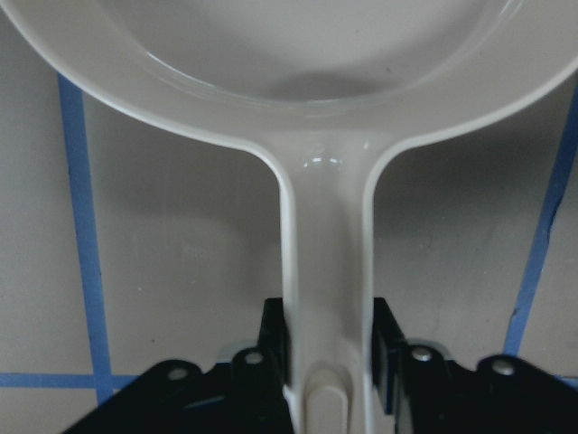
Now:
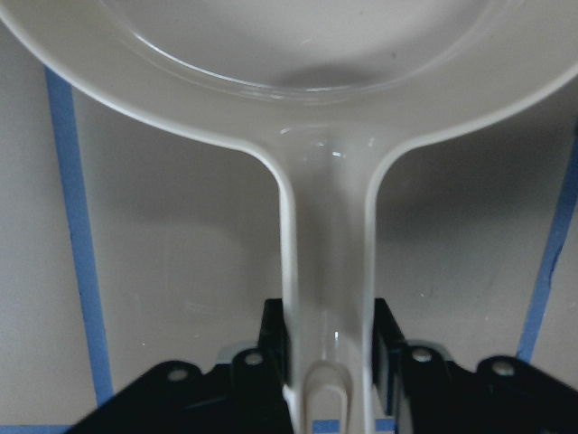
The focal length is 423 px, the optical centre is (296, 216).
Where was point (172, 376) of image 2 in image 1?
on the gripper
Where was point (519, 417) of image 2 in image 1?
on the gripper
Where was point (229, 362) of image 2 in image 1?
on the gripper
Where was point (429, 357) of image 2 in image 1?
on the gripper
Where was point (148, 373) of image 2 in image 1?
on the gripper
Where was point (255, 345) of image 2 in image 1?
on the gripper
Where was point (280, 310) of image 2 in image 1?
on the gripper
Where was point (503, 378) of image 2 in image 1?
on the gripper
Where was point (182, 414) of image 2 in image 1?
on the gripper
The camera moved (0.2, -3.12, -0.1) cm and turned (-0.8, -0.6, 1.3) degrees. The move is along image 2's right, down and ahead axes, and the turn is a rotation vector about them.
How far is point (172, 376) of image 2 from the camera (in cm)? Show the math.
Match in image 1: it moves with the camera, so can't triangulate
Depth ≈ 10.1 cm
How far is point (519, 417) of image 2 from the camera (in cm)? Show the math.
Match in image 1: it moves with the camera, so can't triangulate
Depth ≈ 9.5 cm
